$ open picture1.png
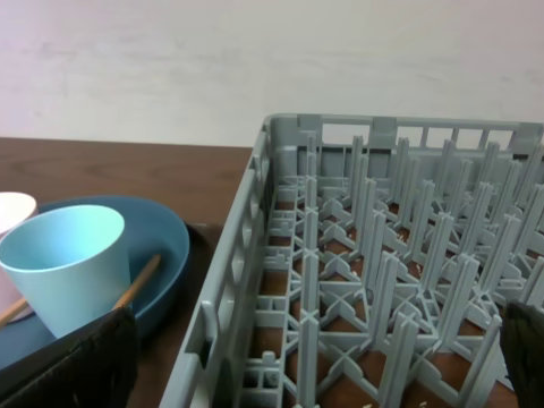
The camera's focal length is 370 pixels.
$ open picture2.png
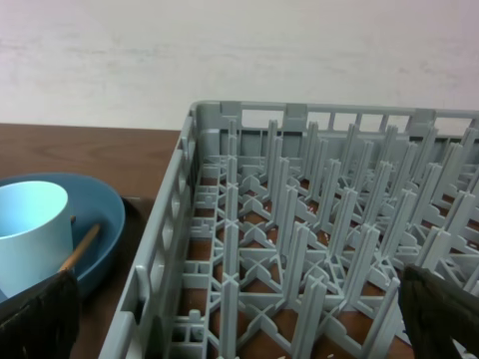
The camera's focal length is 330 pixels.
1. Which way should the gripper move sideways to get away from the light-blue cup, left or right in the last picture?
Right.
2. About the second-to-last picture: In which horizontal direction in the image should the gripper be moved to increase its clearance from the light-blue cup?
Right.
